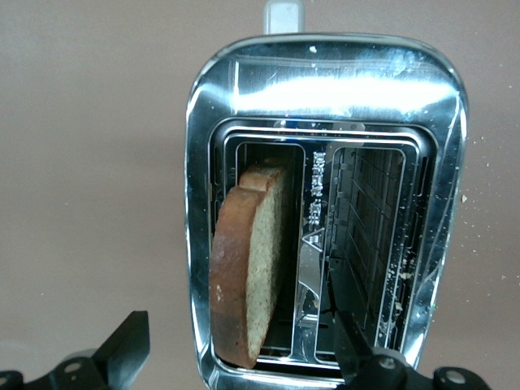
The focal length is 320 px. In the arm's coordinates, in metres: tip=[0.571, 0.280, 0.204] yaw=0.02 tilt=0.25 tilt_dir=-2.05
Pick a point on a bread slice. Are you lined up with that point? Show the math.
Bread slice: pixel (246, 270)
Where the gripper would land: (242, 317)
Offset right in the picture: about 0.006 m
Offset up in the picture: about 0.034 m
Picture right, in the arm's axes = (cos(yaw), sin(yaw)) = (cos(0.02), sin(0.02)) = (1.000, 0.020)
Picture up, in the arm's axes = (-sin(yaw), cos(yaw)) = (-0.020, 1.000)
Move = offset right * picture right + offset up * picture up = 0.006 * (1.000, 0.020) + 0.034 * (-0.020, 1.000) = (0.005, 0.034) m
Target = tip + move = (0.571, 0.280) + (0.005, 0.034) = (0.576, 0.314) m
Distance to move = sqrt(0.005^2 + 0.034^2) = 0.034 m
Lined up (within 0.02 m)? 0.034 >= 0.02, so no
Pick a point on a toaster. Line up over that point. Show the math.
Toaster: pixel (366, 111)
Where the gripper would land: (242, 317)
Offset right in the picture: about 0.061 m
Offset up in the picture: about 0.102 m
Picture right, in the arm's axes = (cos(yaw), sin(yaw)) = (cos(0.02), sin(0.02)) = (1.000, 0.020)
Picture up, in the arm's axes = (-sin(yaw), cos(yaw)) = (-0.020, 1.000)
Move = offset right * picture right + offset up * picture up = 0.061 * (1.000, 0.020) + 0.102 * (-0.020, 1.000) = (0.059, 0.103) m
Target = tip + move = (0.571, 0.280) + (0.059, 0.103) = (0.630, 0.383) m
Distance to move = sqrt(0.059^2 + 0.103^2) = 0.119 m
Lined up already (within 0.02 m)? 0.119 >= 0.02, so no
